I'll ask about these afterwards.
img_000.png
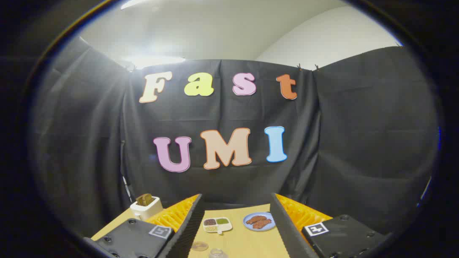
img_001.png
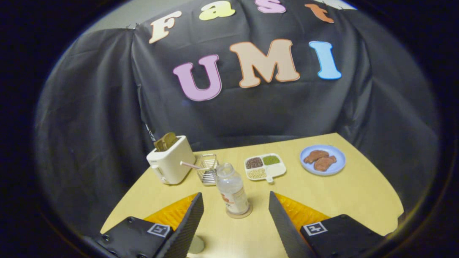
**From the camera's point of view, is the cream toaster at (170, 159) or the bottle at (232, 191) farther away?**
cream toaster

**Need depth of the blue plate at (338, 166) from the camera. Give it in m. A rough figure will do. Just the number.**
0.38

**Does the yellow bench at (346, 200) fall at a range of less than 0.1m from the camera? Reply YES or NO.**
NO

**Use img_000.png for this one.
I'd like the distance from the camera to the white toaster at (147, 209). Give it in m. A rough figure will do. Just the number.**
0.50

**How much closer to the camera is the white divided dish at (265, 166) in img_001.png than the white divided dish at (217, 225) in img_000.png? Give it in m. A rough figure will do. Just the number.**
0.08

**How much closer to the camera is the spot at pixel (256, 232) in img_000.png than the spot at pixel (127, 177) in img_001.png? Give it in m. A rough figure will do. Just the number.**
0.27

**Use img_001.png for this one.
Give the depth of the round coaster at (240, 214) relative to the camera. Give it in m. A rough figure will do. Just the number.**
0.31

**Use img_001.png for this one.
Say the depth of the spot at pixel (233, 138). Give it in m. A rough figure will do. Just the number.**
0.89

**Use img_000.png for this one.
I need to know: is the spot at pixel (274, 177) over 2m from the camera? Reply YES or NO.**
NO

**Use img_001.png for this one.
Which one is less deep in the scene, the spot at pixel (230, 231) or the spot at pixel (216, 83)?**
spot at pixel (230, 231)

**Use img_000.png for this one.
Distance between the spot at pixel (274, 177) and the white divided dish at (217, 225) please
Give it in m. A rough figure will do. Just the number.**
0.56

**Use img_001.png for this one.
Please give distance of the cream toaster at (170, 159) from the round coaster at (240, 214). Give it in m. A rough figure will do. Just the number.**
0.35

